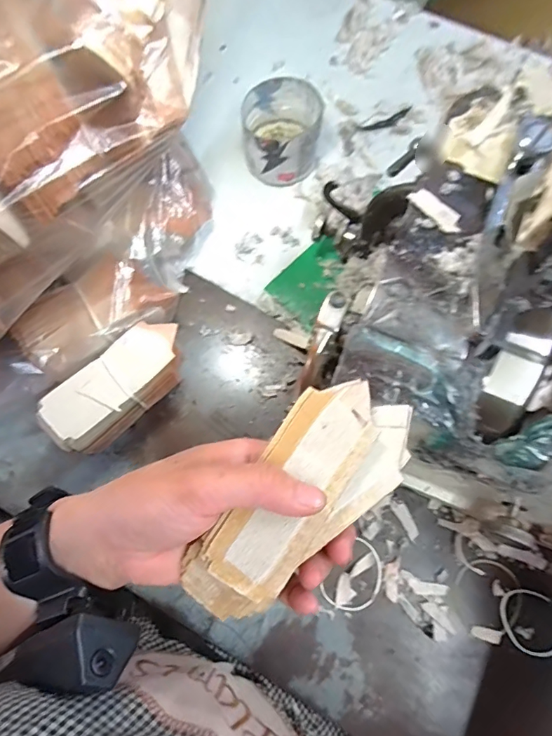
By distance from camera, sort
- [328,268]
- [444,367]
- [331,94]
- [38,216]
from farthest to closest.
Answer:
[331,94] > [328,268] > [38,216] > [444,367]

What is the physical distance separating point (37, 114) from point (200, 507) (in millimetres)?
251

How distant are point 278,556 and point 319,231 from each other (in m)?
0.28

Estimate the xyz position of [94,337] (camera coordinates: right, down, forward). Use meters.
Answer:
(-0.135, -0.020, 0.348)

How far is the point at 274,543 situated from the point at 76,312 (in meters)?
0.26

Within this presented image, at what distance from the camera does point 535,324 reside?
0.26m

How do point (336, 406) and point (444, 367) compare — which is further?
point (444, 367)

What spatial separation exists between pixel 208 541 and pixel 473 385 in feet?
0.54

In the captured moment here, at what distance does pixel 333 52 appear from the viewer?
509mm

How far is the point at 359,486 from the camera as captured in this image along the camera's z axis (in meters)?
0.22

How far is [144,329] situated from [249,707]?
258mm

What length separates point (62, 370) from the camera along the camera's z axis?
34.9cm

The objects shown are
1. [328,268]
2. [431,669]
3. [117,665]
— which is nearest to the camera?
[117,665]

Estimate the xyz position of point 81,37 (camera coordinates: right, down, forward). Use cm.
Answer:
(-10.3, -17.2, 26.6)

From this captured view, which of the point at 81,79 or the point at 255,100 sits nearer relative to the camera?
the point at 81,79

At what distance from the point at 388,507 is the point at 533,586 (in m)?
0.12

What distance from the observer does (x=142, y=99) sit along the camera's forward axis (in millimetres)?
304

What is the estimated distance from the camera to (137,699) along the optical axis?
20.5 centimetres

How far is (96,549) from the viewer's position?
0.21 metres

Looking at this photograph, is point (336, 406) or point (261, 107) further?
point (261, 107)

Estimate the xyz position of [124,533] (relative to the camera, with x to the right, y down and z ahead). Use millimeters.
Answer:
(-68, 75, 200)

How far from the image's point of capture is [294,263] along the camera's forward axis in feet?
1.43

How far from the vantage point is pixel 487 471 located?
0.27 meters
